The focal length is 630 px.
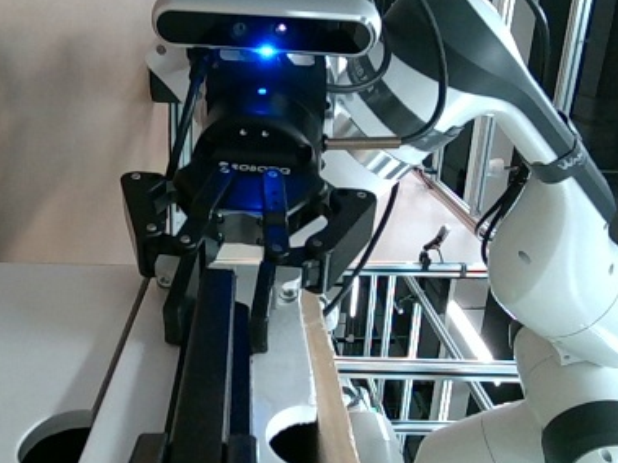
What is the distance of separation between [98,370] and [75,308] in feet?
0.212

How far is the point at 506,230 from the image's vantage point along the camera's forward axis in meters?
0.560

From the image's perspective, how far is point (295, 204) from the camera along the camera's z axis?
32.5cm

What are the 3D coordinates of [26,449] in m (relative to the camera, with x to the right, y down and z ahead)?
(-0.099, 0.076, 0.210)

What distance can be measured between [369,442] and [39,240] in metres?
0.458

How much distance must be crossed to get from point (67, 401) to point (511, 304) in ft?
1.366

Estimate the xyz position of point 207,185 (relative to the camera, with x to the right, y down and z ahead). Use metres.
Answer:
(-0.050, -0.022, 0.304)

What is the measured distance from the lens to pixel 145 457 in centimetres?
14.2

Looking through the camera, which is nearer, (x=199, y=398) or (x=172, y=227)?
(x=199, y=398)

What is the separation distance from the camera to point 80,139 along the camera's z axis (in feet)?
2.063

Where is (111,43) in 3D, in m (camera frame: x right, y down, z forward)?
(-0.243, -0.232, 0.754)

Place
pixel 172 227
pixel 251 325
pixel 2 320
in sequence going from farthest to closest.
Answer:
pixel 172 227 → pixel 2 320 → pixel 251 325

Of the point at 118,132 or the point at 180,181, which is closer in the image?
the point at 180,181

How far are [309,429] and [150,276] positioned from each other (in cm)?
12.5

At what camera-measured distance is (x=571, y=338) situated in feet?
1.855

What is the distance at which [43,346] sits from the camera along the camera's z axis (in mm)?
271

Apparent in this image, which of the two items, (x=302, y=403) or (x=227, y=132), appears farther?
(x=227, y=132)

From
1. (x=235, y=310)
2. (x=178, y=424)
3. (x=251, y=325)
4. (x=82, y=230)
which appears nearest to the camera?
(x=178, y=424)

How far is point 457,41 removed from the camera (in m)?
0.457

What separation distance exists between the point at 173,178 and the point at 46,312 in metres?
0.094

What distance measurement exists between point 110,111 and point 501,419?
0.583 meters

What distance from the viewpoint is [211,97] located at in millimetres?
325

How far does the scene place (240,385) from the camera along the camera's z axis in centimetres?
18.8
